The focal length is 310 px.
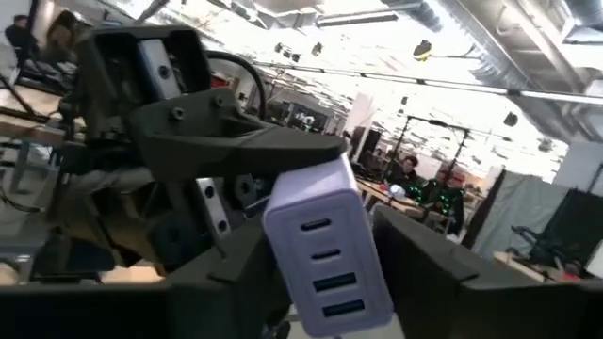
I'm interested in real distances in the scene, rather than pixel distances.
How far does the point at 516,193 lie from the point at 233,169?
3.96 meters

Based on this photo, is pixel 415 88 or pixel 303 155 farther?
pixel 415 88

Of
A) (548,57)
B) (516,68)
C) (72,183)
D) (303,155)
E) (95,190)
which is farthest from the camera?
(516,68)

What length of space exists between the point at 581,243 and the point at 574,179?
1.58m

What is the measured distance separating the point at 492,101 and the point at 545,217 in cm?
191.9

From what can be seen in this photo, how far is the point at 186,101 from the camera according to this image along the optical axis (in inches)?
5.32

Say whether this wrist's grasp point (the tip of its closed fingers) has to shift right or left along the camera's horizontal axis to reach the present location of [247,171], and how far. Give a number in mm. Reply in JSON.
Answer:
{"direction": "left", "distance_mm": 30}

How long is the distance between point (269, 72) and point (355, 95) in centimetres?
154.6

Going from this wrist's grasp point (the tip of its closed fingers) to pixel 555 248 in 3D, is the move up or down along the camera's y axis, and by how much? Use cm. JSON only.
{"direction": "down", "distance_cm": 68.0}

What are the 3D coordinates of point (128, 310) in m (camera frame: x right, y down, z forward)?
(-0.020, 0.016, 0.035)

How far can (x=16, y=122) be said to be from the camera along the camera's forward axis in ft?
4.48

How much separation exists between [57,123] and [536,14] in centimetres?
403.1

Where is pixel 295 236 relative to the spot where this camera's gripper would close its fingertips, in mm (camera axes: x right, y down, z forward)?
(-12, 0, -27)

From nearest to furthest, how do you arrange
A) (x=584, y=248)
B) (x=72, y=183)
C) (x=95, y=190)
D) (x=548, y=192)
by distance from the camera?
(x=95, y=190) < (x=72, y=183) < (x=584, y=248) < (x=548, y=192)

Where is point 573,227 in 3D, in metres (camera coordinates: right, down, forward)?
(2.376, 0.520, 2.641)

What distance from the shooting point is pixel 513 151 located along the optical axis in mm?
4059

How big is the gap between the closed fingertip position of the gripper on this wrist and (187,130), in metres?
0.07

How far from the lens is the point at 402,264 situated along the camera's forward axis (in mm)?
83

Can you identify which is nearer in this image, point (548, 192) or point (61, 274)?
point (61, 274)

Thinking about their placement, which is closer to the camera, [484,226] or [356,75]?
[484,226]

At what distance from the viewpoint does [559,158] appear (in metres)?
3.87

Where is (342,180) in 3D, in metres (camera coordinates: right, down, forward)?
(0.012, 0.003, 0.086)

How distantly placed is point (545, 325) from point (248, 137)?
3.94 inches

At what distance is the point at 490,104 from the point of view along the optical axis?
4201 mm

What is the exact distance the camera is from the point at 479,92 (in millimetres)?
4204

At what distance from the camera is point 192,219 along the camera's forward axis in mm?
154

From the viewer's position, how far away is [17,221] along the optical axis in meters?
1.79
